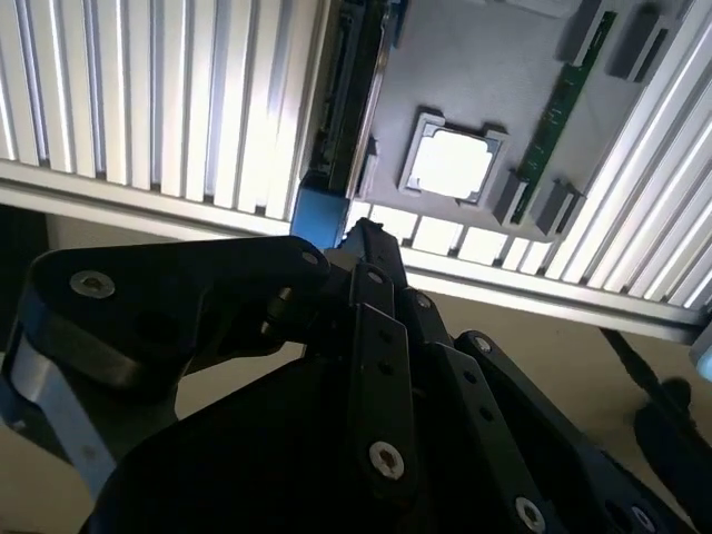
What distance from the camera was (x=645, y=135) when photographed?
1.026 ft

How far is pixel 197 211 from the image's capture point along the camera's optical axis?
1.123 ft

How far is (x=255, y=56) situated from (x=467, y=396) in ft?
0.90

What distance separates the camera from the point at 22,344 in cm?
6.7

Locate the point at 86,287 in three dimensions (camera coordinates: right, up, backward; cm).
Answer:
(-4.3, -0.3, -6.9)

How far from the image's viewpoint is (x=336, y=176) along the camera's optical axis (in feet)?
0.55

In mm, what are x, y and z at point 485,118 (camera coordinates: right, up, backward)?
(88, 104, -299)

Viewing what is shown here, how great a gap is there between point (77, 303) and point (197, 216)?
0.970 feet

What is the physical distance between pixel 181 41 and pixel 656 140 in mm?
336

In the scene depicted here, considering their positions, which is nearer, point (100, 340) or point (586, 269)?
point (100, 340)

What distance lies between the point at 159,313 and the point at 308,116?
26.0 centimetres

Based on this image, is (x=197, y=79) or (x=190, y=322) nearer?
(x=190, y=322)

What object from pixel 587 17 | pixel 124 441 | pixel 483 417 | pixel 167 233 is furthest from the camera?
pixel 167 233

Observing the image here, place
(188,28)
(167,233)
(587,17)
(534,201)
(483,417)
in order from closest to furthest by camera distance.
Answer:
(483,417), (587,17), (188,28), (534,201), (167,233)

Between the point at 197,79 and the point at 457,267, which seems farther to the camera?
the point at 457,267

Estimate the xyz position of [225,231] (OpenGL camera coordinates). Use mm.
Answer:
(-107, 32, -356)

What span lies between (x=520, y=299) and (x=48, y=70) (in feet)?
1.30

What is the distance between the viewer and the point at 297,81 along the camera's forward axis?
11.56 inches

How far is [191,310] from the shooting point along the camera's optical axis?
0.07 m

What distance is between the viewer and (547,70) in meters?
0.28

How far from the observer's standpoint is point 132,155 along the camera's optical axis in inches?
12.57

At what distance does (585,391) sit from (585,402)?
0.186 ft

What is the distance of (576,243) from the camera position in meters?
0.36
